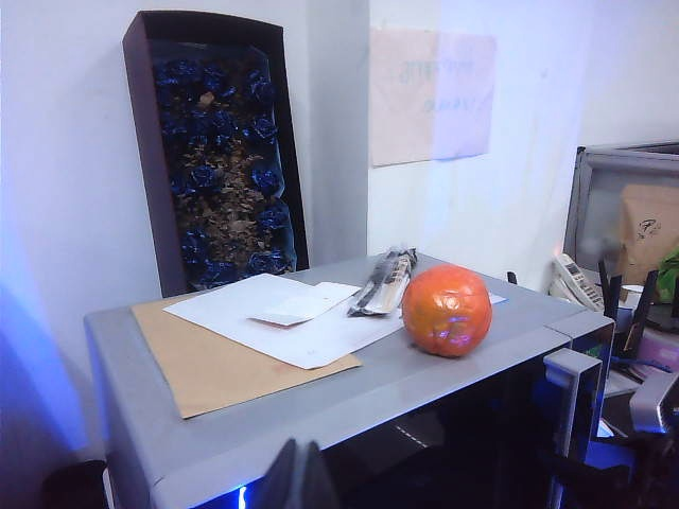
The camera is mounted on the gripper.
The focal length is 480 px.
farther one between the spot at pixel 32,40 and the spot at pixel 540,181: The spot at pixel 540,181.
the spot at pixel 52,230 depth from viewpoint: 73.6 centimeters.
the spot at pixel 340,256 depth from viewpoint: 92.0 centimeters.
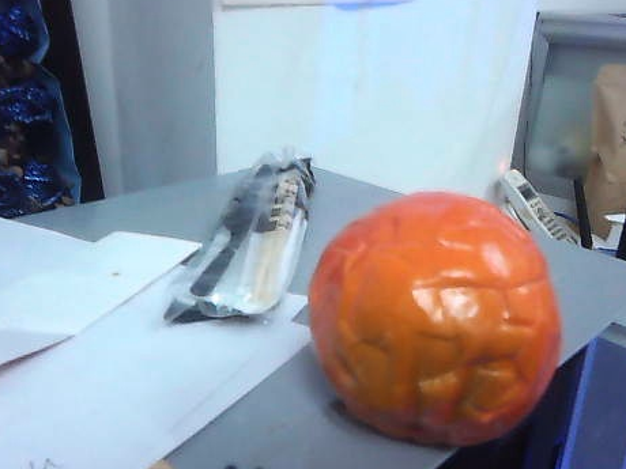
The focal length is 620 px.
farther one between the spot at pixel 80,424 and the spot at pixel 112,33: The spot at pixel 112,33.
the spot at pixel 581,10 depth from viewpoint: 129.8 centimeters.
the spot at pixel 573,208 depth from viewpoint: 104.3 centimeters.
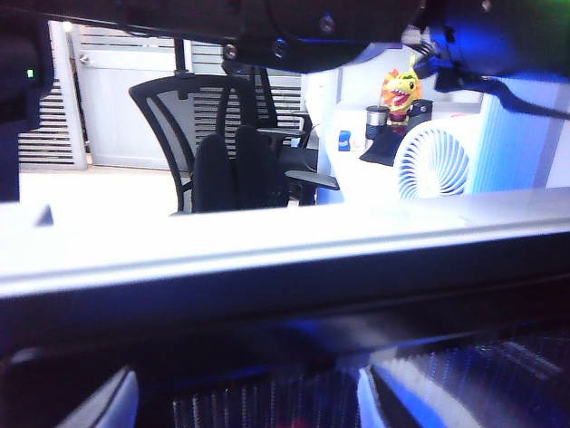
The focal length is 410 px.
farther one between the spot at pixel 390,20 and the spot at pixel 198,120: The spot at pixel 198,120.
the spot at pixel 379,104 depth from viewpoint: 144.0 centimeters.
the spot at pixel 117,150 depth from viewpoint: 303.9 centimeters.
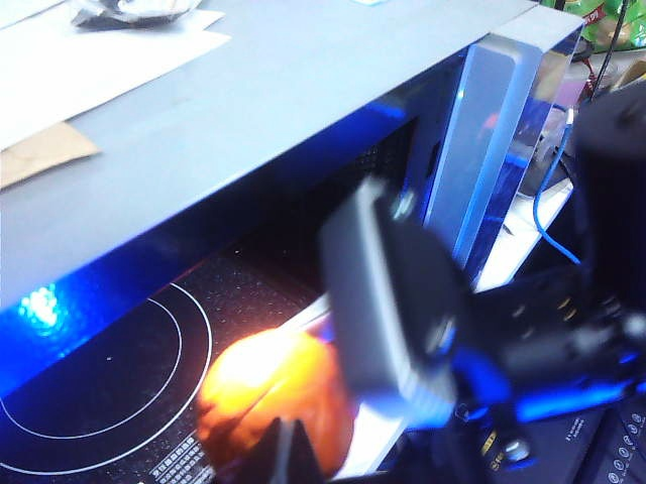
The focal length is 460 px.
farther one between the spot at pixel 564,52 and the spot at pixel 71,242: The spot at pixel 564,52.
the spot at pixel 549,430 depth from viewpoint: 60.6 centimeters.
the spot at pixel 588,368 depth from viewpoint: 17.3 centimeters.
